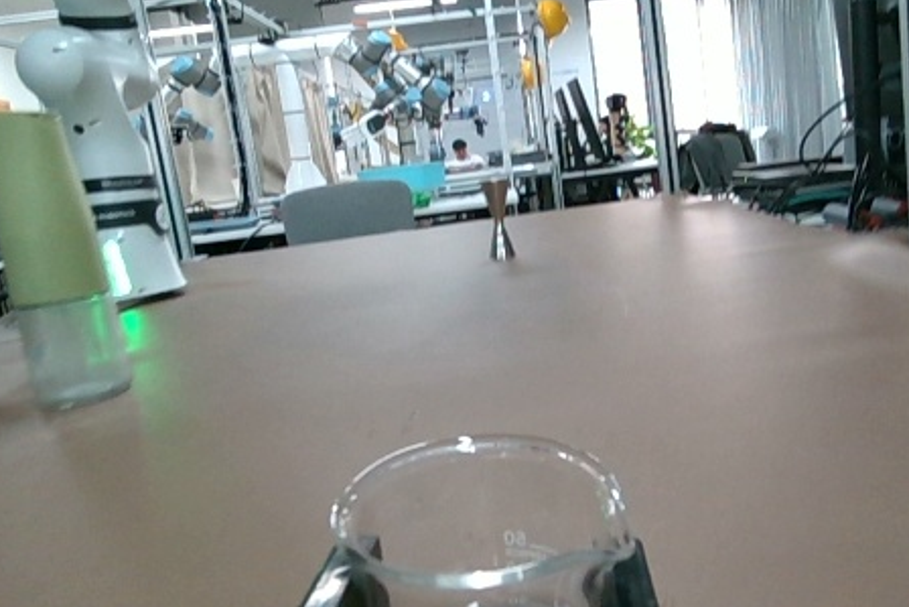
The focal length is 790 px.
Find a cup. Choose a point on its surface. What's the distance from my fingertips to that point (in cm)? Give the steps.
Where the fingertips would meet: at (491, 573), depth ≈ 16.4 cm
Cup: at (504, 536), depth ≈ 16.3 cm
Ahead = object depth - fingertip depth = 16.3 - 16.4 = -0.1 cm
Right of the fingertips ≈ 0.3 cm
Down from the fingertips ≈ -0.8 cm
Total distance = sqrt(ahead^2 + right^2 + down^2) = sqrt((-0.1)^2 + 0.3^2 + (-0.8)^2) = 0.9 cm
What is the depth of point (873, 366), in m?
0.48
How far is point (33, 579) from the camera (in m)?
0.34
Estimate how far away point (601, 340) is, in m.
0.62
